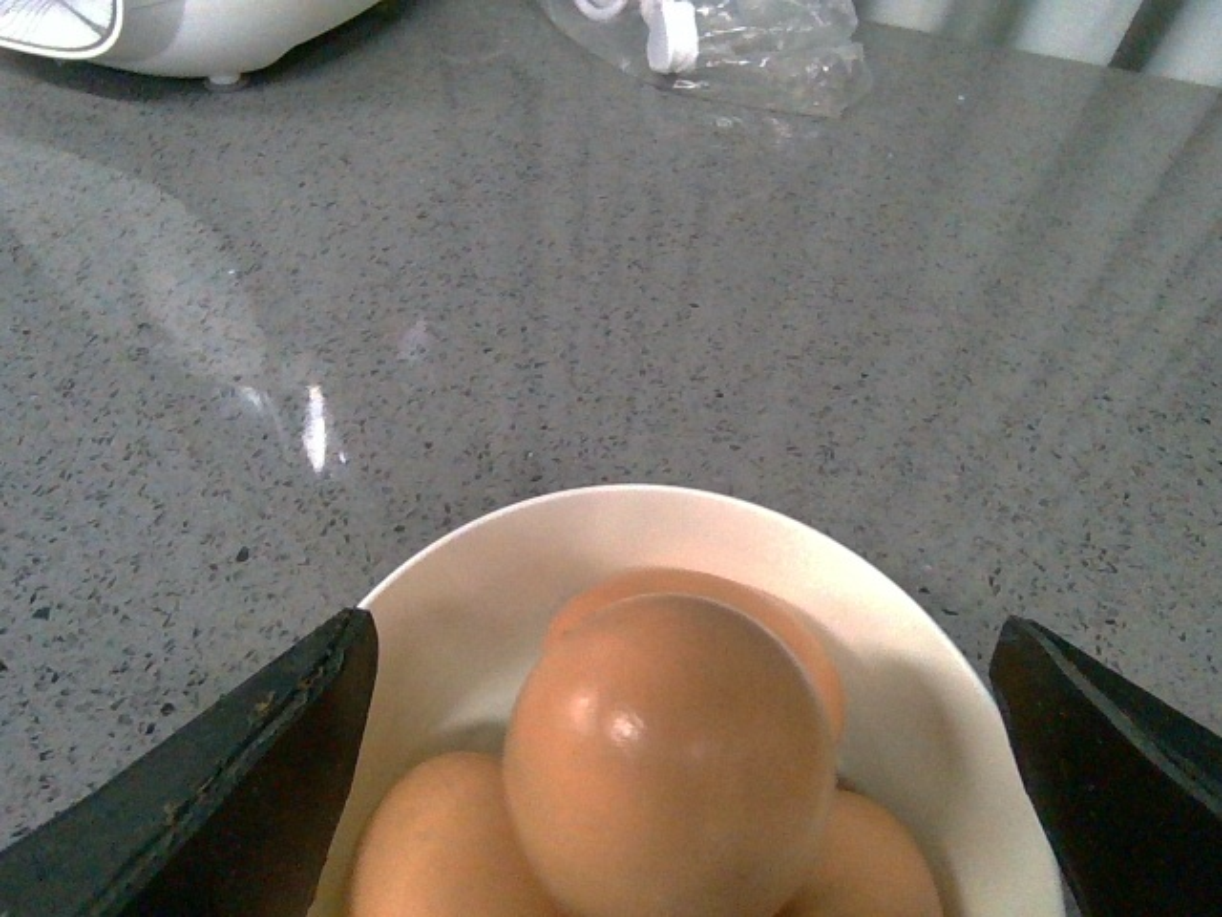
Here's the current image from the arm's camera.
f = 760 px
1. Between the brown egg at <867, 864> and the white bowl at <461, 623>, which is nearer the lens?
brown egg
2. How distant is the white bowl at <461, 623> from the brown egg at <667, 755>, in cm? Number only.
6.4
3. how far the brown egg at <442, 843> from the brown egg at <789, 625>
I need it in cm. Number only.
6.7
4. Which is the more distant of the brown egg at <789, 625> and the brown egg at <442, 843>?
brown egg at <789, 625>
